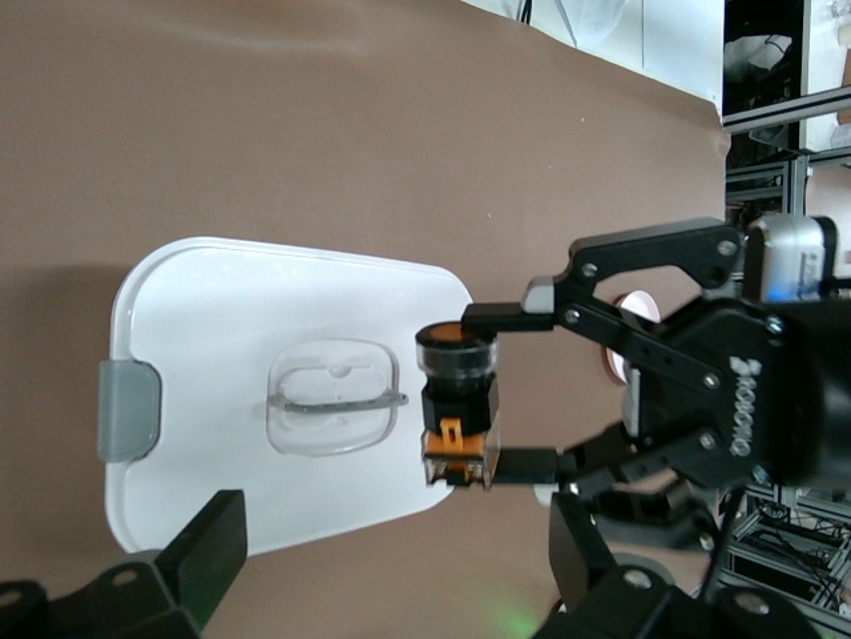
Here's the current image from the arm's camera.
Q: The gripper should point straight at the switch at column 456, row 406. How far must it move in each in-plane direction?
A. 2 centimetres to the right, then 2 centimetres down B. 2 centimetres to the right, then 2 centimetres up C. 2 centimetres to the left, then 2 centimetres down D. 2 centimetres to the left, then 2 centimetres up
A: B
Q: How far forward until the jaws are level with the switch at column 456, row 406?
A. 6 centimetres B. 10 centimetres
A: A
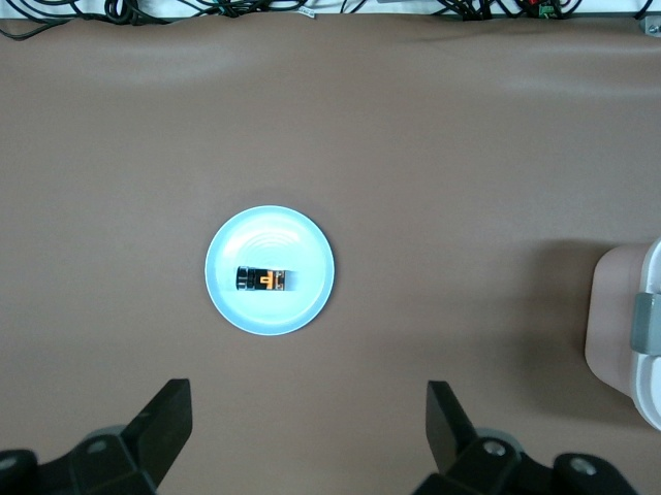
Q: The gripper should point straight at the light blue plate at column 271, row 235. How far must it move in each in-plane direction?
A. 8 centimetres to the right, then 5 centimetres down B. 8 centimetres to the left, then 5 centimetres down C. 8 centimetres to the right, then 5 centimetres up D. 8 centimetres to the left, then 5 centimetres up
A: D
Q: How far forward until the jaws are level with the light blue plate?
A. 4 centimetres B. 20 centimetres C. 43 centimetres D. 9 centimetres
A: C
